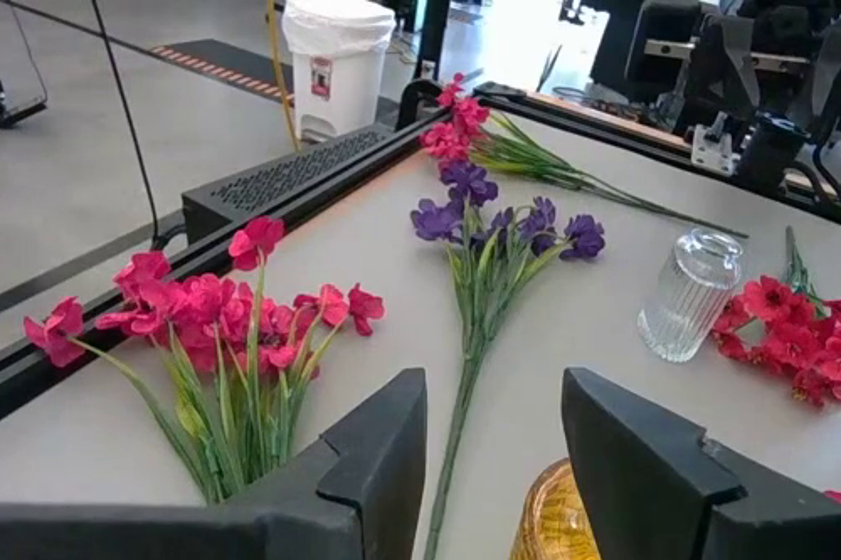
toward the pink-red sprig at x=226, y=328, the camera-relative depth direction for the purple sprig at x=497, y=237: closer
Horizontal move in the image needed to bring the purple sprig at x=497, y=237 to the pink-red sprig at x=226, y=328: left.
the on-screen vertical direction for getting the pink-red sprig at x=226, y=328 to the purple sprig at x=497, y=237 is up
